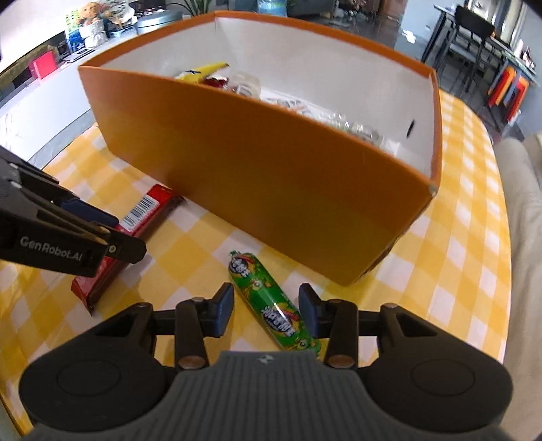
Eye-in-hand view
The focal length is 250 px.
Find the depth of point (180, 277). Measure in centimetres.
17.4 centimetres.
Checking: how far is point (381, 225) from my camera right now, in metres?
0.113 metres.
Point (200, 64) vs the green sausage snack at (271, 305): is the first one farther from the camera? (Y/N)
Y.
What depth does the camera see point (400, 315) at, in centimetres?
8.0 centimetres.
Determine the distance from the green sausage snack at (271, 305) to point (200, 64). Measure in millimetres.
324 millimetres.
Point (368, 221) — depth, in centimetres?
11.6 centimetres.
